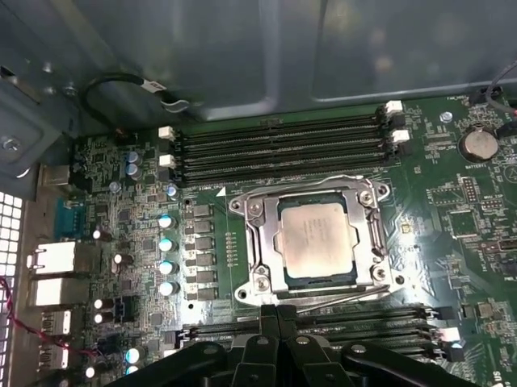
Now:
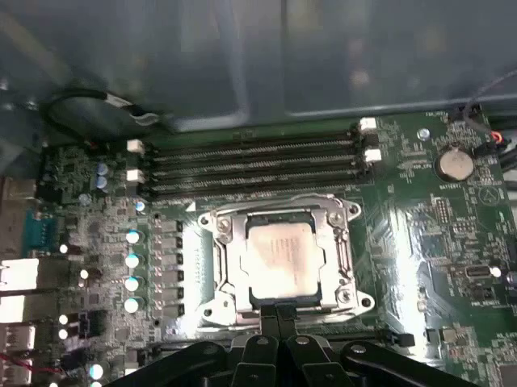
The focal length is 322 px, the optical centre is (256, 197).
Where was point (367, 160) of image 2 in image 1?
[395, 140]
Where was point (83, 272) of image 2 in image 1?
[117, 256]
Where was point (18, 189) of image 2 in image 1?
[52, 176]
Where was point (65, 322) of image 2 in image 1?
[99, 306]
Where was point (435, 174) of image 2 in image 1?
[460, 155]
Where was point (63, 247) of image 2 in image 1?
[96, 232]
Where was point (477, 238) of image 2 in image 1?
[506, 215]
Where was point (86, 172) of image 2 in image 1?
[115, 161]
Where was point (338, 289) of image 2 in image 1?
[373, 267]
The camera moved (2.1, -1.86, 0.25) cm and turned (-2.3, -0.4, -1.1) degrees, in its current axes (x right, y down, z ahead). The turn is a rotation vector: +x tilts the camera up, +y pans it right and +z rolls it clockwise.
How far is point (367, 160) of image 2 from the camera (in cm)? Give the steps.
Match in image 1: (395, 140)
Lens distortion: small
Corrected for the turn = (395, 140) rotated by (2.3, 0.4, 1.1) degrees = (400, 129)
Parallax in x = 400 − 367 = 33 px
Pixels from centre = 400 − 256 = 144 px
Depth = (focal length × move right − pixels from centre × move ahead) / parallax = (322 × 2.1 − 144 × 0.25) / 33 = (676.2 − 36) / 33 = 640.2 / 33 = 19.4 cm
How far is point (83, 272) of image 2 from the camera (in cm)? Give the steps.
Match in image 1: (117, 256)
Lens distortion: small
Corrected for the turn = (117, 256) rotated by (2.3, 0.4, 1.1) degrees = (120, 240)
Parallax in x = 120 − 83 = 37 px
Pixels from centre = 120 − 256 = -136 px
Depth = (focal length × move right − pixels from centre × move ahead) / parallax = (322 × 2.1 − (-136) × 0.25) / 37 = (676.2 − (-34)) / 37 = 710.2 / 37 = 19.2 cm
